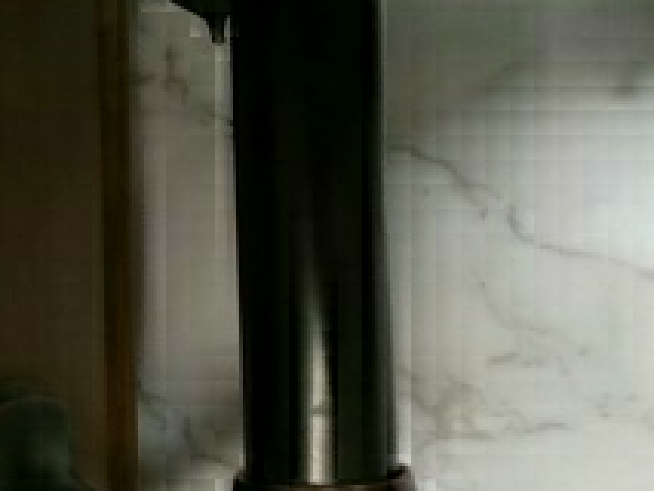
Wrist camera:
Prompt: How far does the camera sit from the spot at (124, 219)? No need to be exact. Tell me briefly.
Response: Close to 21 cm.

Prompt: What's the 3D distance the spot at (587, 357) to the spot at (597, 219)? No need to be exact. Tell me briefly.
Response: The distance is about 3 cm.

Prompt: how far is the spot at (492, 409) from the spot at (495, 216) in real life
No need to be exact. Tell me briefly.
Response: About 4 cm, straight-line.

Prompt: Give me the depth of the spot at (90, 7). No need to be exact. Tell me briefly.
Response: Somewhere near 19 cm.

